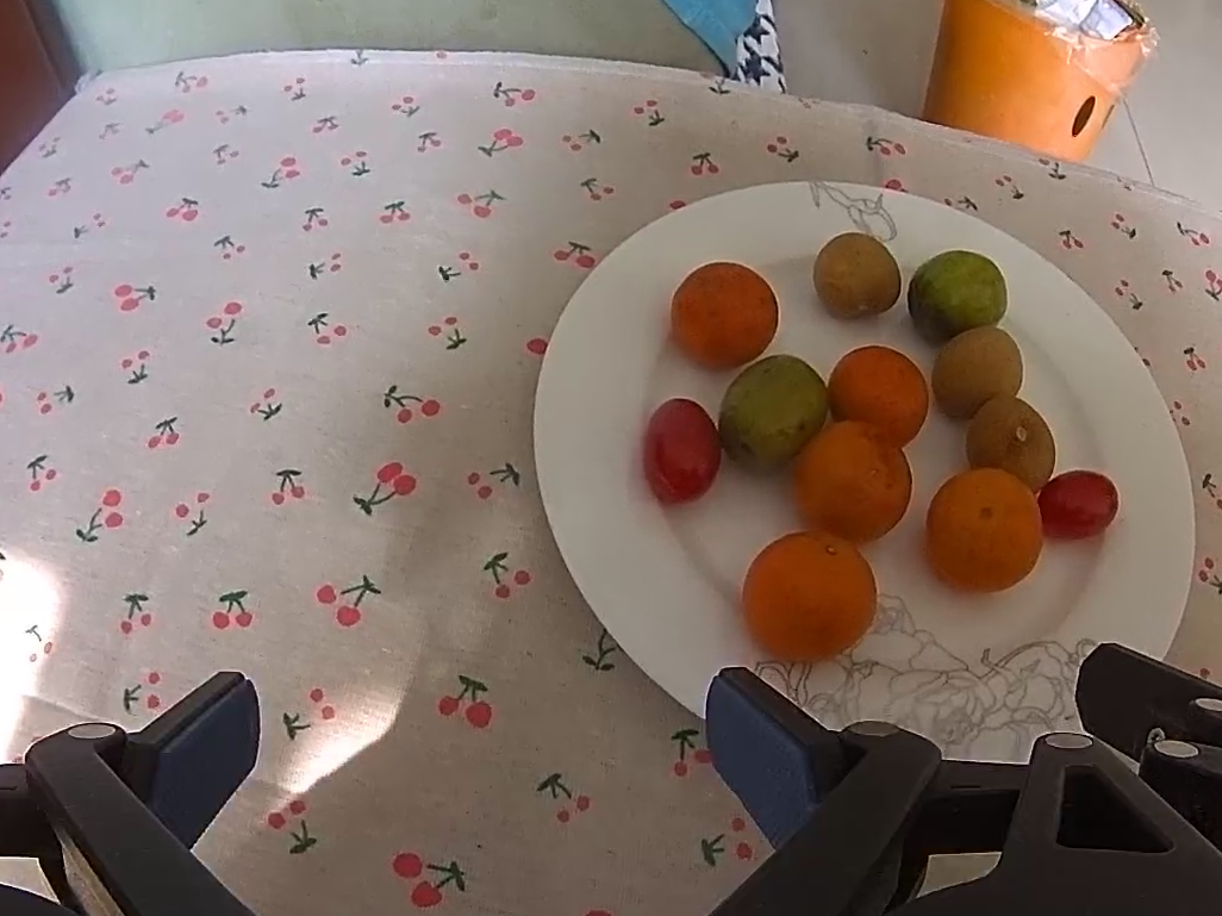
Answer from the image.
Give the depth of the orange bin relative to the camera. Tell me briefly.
The orange bin has a depth from the camera of 583 mm.
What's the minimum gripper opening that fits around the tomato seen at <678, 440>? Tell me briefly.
Side to side, the width of the tomato seen at <678, 440> is about 21 mm.
